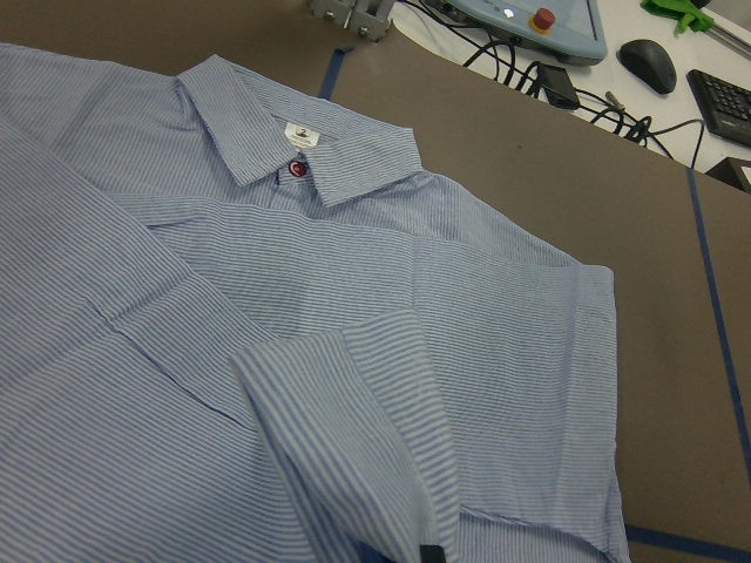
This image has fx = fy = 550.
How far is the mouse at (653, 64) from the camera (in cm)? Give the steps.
Physical size ≈ 9.6 cm
Opposite edges: (627, 44), (675, 81)
Size in pixels = √((675 − 627)² + (81 − 44)²) = 61 px
Depth = focal length × physical size / size in pixels = 550 × 9.6 / 61 = 86.6 cm
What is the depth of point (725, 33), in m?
1.048
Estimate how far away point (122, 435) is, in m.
0.271
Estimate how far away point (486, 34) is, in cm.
75.5
